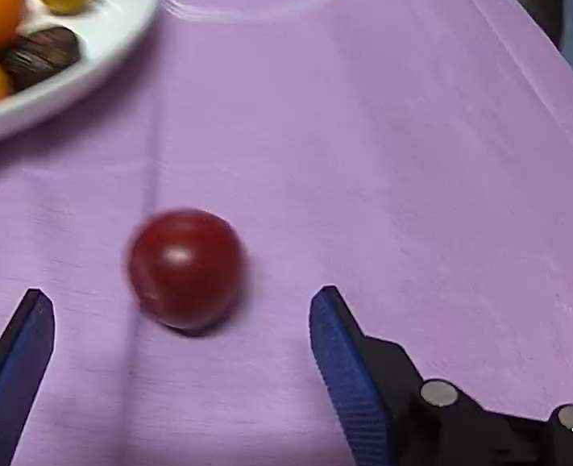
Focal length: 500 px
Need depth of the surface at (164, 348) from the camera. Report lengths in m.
0.157 metres
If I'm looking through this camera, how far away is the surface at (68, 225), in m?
0.181 metres
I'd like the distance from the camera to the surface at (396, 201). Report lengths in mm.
205 millimetres
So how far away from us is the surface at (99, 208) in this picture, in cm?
18.8 centimetres
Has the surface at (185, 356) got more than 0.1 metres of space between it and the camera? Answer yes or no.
yes
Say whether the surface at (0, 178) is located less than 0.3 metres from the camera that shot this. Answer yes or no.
yes
